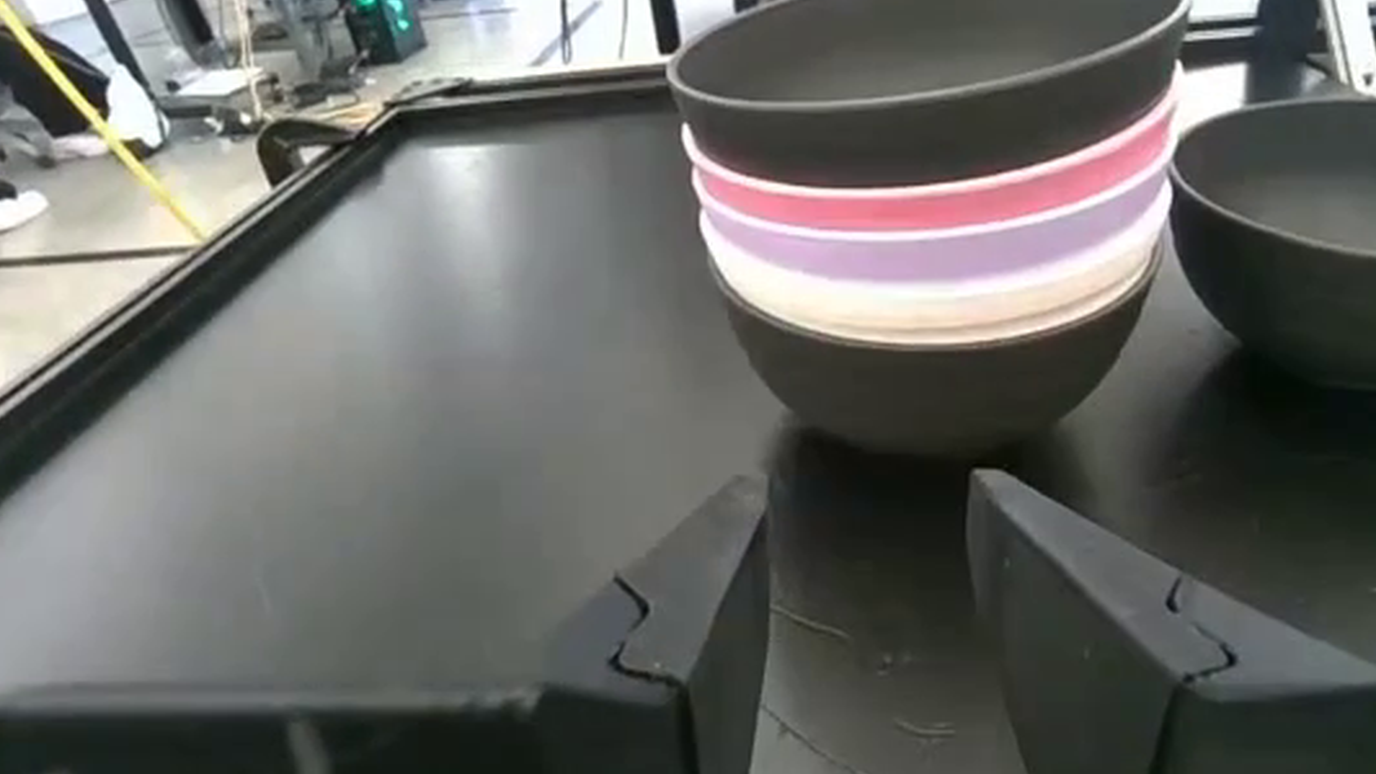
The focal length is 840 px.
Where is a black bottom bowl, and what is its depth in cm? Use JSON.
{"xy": [933, 375], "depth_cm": 23.0}
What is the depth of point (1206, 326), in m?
0.362
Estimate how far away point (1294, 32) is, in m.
0.638
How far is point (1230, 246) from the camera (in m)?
0.281
